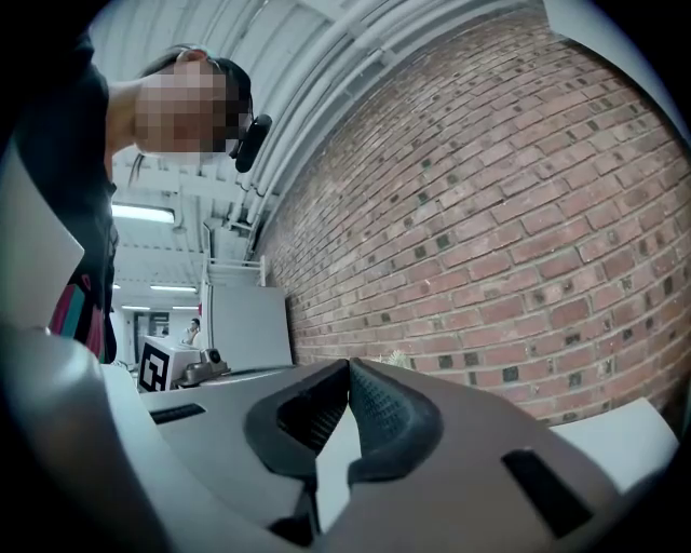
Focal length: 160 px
What depth would a depth sensor at the camera report for point 362,267 (cm)?
Answer: Around 72.9 centimetres
Point 424,190 — depth (cm)?
Answer: Around 52.7 centimetres
Is point 302,231 out past 50 centimetres from the camera?
Answer: Yes
Compare the depth of point 355,138 and point 326,169. Which is farther?
Answer: Point 326,169
Give me the depth of point 441,311. Give it in cm.
Answer: Around 45.9 centimetres
what is distance of point 431,351 to the camera
Give it in cm.
Answer: Around 46.5 centimetres
